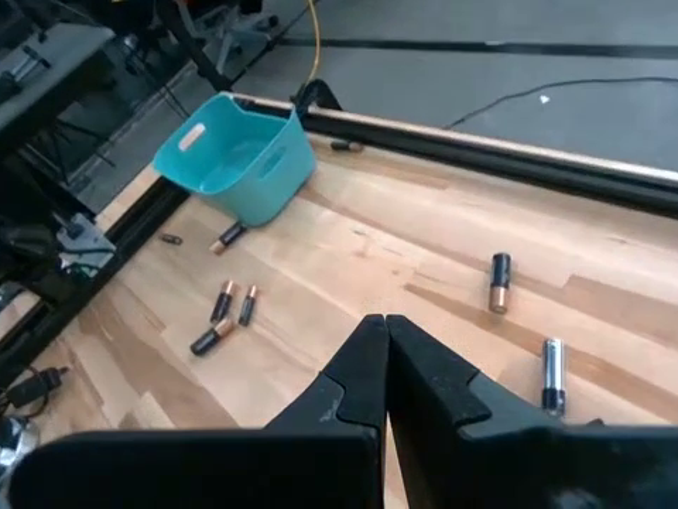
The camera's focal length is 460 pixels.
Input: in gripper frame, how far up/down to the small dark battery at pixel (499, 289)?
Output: 9.2 centimeters down
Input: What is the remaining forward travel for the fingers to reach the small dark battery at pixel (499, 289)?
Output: 22.6 centimeters
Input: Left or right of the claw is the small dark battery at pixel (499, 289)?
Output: Right
